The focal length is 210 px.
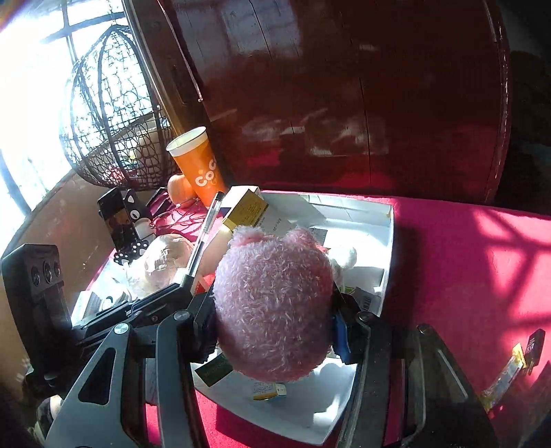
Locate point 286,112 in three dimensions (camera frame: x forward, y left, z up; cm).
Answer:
(31.4, -2.1, 18.5)

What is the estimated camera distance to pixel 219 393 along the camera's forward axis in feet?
0.60

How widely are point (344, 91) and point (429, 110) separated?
0.13 m

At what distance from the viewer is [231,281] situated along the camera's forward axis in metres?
0.09

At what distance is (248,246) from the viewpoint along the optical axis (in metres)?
0.10

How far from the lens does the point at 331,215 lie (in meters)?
0.33

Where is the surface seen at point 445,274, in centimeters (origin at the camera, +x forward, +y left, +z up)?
(20.3, -22.5, -6.5)

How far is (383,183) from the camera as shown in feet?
1.09

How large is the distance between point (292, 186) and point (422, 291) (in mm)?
312

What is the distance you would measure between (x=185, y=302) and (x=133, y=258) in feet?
1.08

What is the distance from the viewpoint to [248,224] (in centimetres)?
25.7

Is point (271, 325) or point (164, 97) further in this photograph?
point (164, 97)

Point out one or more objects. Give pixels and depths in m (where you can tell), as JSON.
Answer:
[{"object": "yellow wrapper", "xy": [505, 376]}, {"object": "fluffy pink plush toy", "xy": [274, 303], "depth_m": 0.079}, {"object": "white tray", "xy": [388, 241]}]

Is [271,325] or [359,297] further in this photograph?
[359,297]

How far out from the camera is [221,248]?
1.117 feet

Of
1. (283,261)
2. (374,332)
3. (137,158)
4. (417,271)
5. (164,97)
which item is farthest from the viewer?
(137,158)

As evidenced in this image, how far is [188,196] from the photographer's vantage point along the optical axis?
1.530ft

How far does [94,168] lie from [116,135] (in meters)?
0.25
